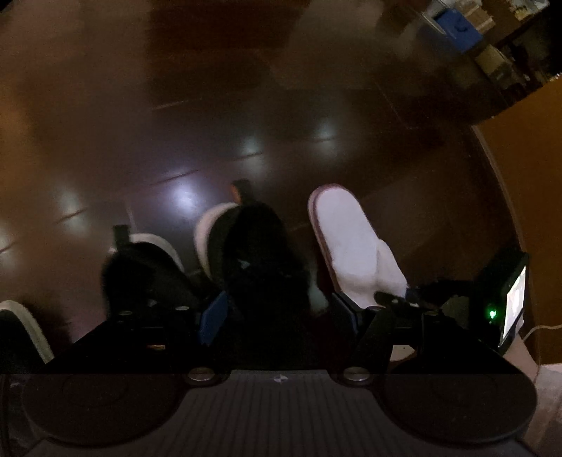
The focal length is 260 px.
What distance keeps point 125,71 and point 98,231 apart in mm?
272

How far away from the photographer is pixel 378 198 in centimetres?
43.0

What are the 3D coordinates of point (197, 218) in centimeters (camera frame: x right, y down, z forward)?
(-9.8, -2.3, 30.2)

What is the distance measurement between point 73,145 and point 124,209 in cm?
13.2

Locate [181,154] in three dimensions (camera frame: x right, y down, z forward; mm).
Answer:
(-128, -108, 315)

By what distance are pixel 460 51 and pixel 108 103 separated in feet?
7.949

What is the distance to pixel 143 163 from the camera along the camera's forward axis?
292 mm

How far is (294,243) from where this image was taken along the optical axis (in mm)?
341

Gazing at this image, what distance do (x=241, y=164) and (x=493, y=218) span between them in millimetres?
833

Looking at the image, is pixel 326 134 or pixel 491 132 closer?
pixel 326 134

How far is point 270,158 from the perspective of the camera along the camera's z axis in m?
0.365

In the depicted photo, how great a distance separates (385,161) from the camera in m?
0.470

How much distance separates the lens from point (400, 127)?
54.0cm

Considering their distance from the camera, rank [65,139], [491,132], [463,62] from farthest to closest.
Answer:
1. [463,62]
2. [491,132]
3. [65,139]

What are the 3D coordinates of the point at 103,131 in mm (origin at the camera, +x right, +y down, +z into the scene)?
(-240, -144, 279)

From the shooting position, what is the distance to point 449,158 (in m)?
0.616

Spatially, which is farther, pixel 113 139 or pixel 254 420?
pixel 113 139

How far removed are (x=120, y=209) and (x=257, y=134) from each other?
0.219m

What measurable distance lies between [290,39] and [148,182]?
472 millimetres

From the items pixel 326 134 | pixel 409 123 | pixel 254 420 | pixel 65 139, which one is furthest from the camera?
pixel 409 123

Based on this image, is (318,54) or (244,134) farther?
(318,54)

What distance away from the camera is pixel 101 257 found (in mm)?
246

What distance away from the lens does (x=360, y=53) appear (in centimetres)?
58.8
